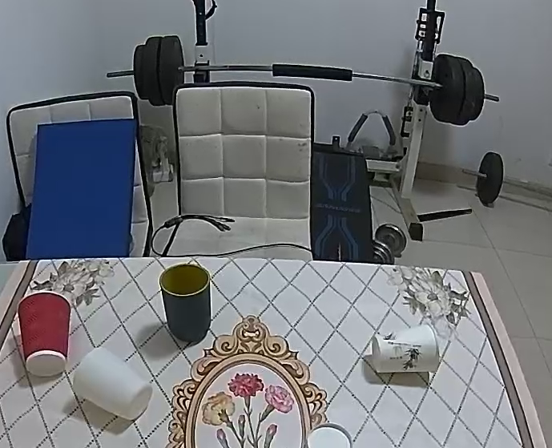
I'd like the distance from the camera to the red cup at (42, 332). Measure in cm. 63.4
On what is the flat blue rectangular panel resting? On a white padded chair.
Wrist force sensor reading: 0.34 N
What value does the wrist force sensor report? The wrist force sensor reports 0.34 N.
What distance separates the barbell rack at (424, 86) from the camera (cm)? 213.7
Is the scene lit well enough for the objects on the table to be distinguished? Yes, it is adequately lit.
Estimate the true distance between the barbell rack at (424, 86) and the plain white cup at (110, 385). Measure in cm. 199.2
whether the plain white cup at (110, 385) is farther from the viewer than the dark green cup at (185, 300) no
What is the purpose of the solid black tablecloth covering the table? The tablecloth is not black; it is whitish with a lattice and floral pattern.
